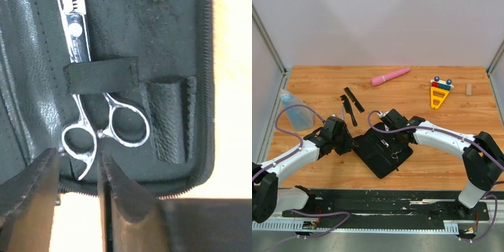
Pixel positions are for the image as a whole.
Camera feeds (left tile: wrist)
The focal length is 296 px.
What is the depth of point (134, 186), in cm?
9.4
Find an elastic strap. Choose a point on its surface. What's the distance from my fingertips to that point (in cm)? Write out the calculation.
Where the fingertips would meet: at (76, 156), depth ≈ 14.9 cm
Elastic strap: at (102, 74), depth ≈ 16.2 cm
Ahead = object depth − fingertip depth = 16.2 − 14.9 = 1.3 cm
Right of the fingertips ≈ 1.3 cm
Down from the fingertips ≈ -4.3 cm
Total distance = √(ahead² + right² + down²) = √(1.3² + 1.3² + (-4.3)²) = 4.7 cm
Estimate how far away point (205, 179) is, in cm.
19.1
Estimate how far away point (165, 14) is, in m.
0.151
